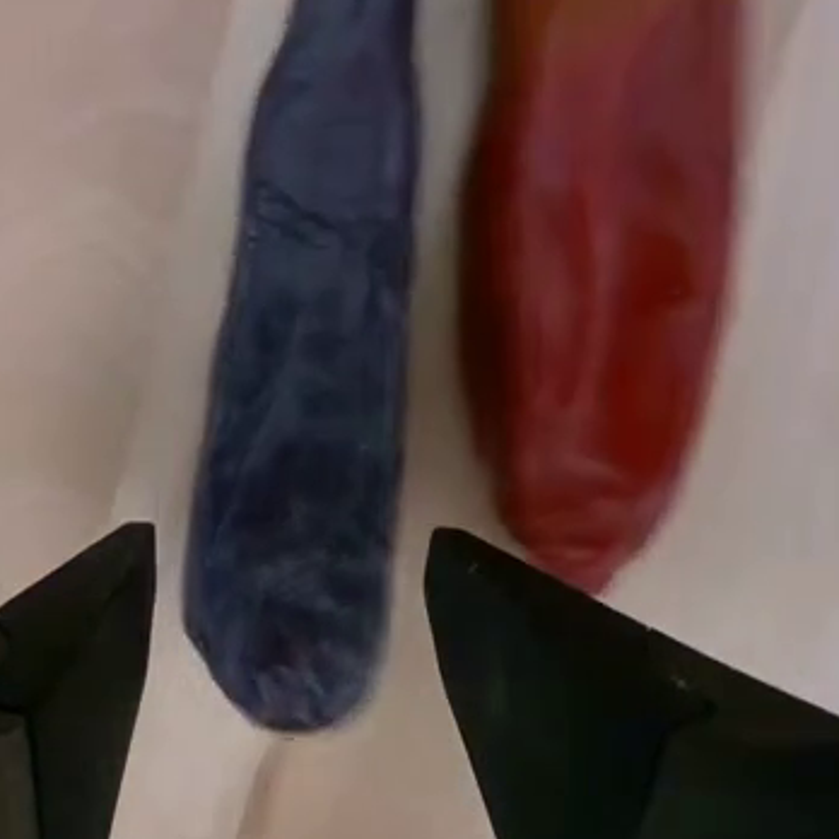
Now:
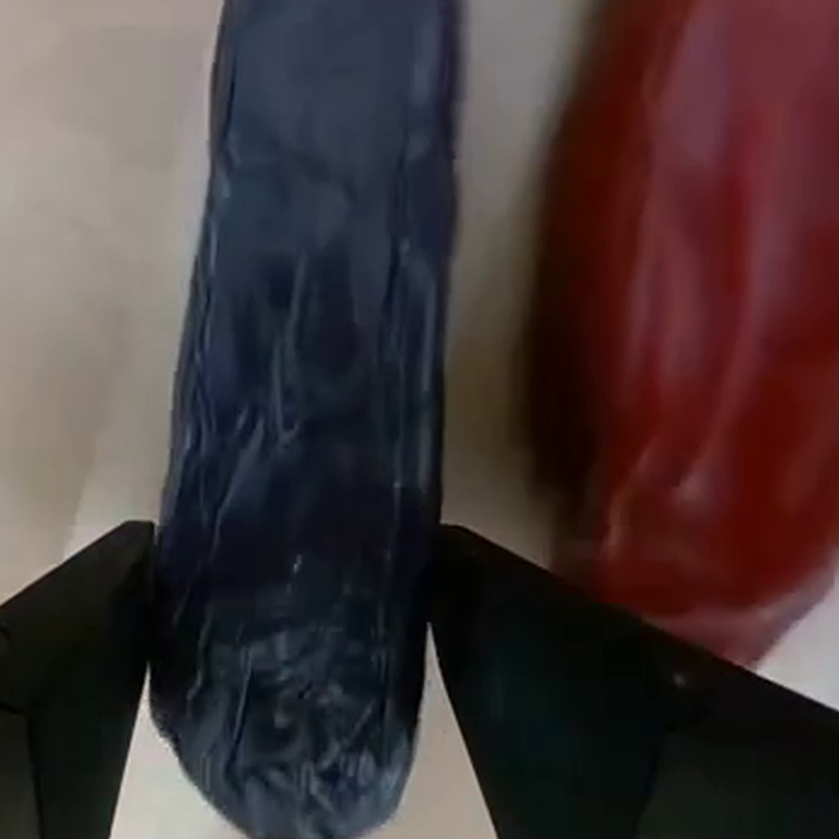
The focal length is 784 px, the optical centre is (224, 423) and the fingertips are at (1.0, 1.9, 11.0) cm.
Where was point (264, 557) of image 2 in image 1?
[272, 502]
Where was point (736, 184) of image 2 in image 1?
[579, 200]
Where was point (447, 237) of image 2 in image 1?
[407, 272]
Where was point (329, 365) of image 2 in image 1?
[324, 361]
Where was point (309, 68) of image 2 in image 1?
[313, 155]
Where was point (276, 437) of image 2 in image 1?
[284, 414]
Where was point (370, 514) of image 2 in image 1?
[348, 468]
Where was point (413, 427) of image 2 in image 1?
[381, 406]
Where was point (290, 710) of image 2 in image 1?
[292, 617]
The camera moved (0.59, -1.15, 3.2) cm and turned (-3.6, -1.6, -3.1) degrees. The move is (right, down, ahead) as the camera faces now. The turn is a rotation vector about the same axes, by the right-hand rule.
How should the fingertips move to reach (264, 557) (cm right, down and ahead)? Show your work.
Same point in image 1: (272, 502)
Lens distortion: small
Corrected for the turn = (272, 502) rotated by (3.6, 1.6, 3.1) degrees = (291, 456)
Shift in y = 456 − 557 = -101 px
Pixels from centre = 456 − 423 = 33 px
Depth = (focal length × move down − pixels from centre × move ahead) / shift = (784 × (-1.15) − 33 × 3.2) / (-101) = (-901.6 − 105.6) / (-101) = -1007.2 / (-101) = 10.0 cm
Right of the camera = (x − centre x) × depth / focal length = (264 − 224) × 10.0 / 784 = 0.5 cm
Down from the camera = (y − centre y) × depth / focal length = (557 − 423) × 10.0 / 784 = 1.7 cm
Offset = (right, down, depth) − fingertips = (0.5, 1.7, 10.0) − (1.0, 1.9, 11.0) = (-0.5, -0.2, -1.0) cm
If I closed now, would that point be between the fingertips? yes
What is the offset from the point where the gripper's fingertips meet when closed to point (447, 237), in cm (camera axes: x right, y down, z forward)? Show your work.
Same point in image 1: (407, 272)
Lens distortion: small
Corrected for the turn = (407, 272) rotated by (3.6, 1.6, 3.1) degrees = (442, 230)
Shift in y = 230 − 237 = -7 px, too small to triangulate
Depth by eye ≈ 9.2 cm
Right of the camera = (x − centre x) × depth / focal length = (447 − 224) × 9.2 / 784 = 2.6 cm
Down from the camera = (y − centre y) × depth / focal length = (237 − 423) × 9.2 / 784 = -2.2 cm
Offset = (right, down, depth) − fingertips = (2.6, -2.2, 9.2) − (1.0, 1.9, 11.0) = (1.6, -4.1, -1.8) cm
If I closed now, would that point be between the fingertips? no
